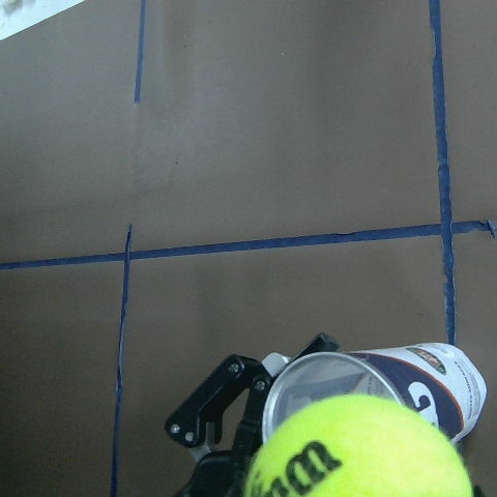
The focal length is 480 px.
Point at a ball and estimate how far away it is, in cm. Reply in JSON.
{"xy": [348, 445], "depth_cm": 12.4}
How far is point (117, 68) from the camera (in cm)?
67.0
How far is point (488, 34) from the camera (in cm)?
42.5
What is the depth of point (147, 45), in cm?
64.5
